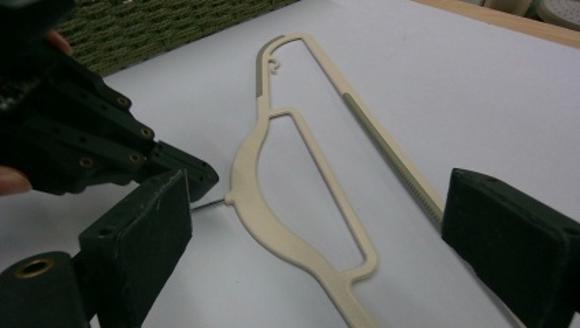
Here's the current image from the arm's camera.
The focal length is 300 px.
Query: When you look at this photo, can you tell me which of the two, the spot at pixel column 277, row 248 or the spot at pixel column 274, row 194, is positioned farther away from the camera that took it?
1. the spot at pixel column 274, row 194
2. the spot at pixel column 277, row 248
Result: 1.
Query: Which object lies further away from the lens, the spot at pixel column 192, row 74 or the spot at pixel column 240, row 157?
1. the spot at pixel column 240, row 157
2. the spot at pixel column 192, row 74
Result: 2.
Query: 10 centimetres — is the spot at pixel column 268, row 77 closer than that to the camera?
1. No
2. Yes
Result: 1.
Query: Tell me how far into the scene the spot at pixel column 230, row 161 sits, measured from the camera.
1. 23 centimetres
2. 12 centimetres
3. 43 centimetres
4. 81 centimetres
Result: 1.
